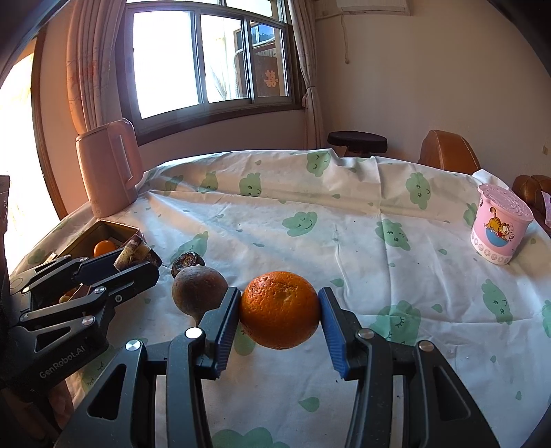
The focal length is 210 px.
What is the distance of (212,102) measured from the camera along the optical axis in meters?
1.26

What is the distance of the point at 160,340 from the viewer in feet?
0.49

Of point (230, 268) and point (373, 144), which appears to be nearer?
point (230, 268)

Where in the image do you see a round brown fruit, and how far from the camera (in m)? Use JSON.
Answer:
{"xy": [199, 291], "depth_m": 0.149}

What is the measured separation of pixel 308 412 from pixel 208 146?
5.025 feet

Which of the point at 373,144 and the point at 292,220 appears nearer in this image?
the point at 292,220

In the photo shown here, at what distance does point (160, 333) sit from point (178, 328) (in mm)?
20

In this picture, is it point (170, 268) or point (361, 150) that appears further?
point (361, 150)

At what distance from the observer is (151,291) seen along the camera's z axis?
0.20 meters

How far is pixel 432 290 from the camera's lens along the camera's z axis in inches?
6.48

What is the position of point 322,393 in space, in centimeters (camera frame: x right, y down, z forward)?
(3.0, 10.5, 11.2)

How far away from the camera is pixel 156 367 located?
61 millimetres

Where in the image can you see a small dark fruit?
[186, 262]

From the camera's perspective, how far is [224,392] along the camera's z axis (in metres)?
0.12

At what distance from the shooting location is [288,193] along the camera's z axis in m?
0.34

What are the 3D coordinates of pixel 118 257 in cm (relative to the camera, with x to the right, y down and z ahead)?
(-11.8, 1.5, 12.3)

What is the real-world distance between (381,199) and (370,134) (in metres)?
2.02

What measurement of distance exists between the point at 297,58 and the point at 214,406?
254.2 centimetres

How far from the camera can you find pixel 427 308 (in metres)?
0.15
